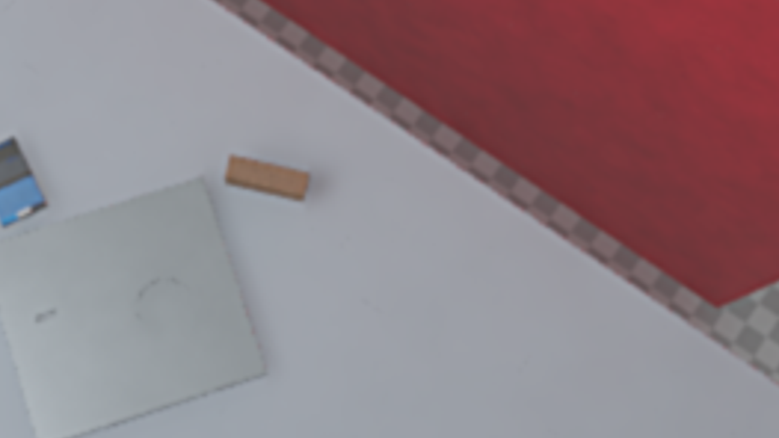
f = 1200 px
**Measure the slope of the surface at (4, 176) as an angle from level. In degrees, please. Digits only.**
0

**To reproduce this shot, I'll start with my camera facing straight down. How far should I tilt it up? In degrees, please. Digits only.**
15

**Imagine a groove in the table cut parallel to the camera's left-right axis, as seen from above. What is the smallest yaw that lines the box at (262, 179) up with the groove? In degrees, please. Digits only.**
12

